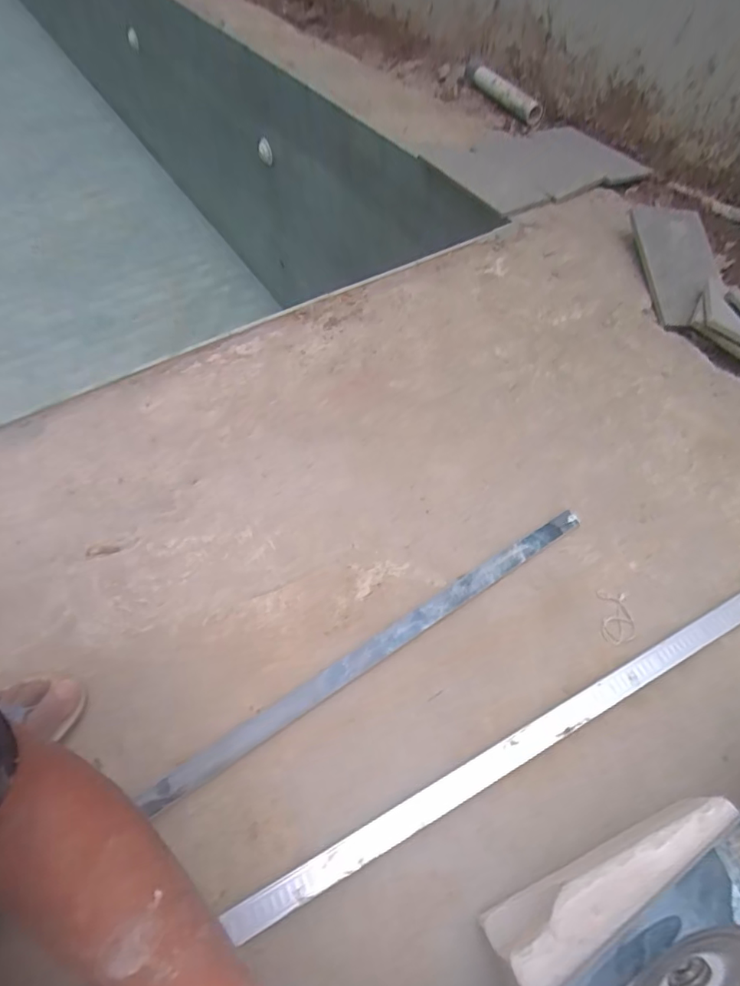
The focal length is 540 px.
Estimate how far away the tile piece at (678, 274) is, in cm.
102.4
